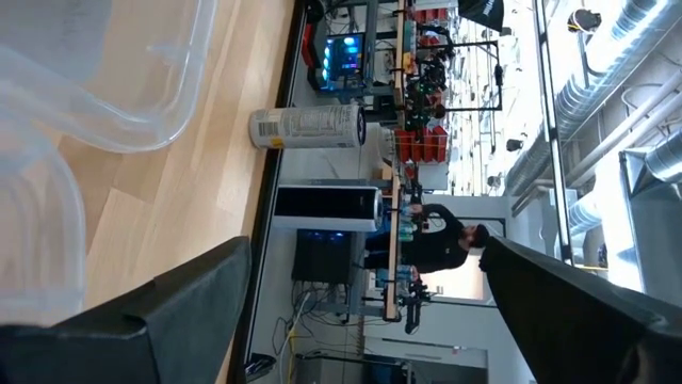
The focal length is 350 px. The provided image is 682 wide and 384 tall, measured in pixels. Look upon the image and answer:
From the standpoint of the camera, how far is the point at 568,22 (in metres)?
3.659

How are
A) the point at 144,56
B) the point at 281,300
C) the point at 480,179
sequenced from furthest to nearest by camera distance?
the point at 480,179 → the point at 281,300 → the point at 144,56

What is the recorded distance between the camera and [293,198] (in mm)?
1296

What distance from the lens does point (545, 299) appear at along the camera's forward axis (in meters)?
0.084

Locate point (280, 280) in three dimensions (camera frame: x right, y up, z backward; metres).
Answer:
(-0.451, -0.704, -2.731)

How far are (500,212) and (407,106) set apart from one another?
6.015 ft

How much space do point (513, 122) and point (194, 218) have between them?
4.450m

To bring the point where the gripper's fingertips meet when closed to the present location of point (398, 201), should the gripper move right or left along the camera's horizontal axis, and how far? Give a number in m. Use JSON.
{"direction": "right", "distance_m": 0.532}

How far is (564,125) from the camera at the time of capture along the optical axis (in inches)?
151.23

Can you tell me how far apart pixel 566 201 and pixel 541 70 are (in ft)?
4.919

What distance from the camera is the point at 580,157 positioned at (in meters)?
3.834

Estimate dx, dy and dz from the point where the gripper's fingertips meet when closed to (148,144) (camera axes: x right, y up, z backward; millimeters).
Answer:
(-78, 35, -13)

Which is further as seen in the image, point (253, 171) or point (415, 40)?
point (415, 40)

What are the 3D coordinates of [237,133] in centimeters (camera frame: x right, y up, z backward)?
(-13.3, 7.4, -45.6)

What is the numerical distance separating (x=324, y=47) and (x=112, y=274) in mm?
2944

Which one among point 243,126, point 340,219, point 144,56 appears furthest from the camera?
point 340,219

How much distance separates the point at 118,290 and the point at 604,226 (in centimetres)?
352.8

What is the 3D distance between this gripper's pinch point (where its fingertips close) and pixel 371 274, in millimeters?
3418

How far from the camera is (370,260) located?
3249mm

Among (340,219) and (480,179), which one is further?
(480,179)

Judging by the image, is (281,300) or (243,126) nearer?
(243,126)

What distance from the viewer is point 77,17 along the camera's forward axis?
245mm

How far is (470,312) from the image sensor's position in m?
3.921

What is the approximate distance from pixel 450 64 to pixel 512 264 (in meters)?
4.267

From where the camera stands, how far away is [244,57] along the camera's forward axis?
0.472 meters

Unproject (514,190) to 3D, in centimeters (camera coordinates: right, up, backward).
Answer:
(215.1, -0.1, -422.7)

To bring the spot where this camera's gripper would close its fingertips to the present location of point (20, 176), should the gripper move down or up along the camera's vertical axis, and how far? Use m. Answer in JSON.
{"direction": "up", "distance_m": 0.027}
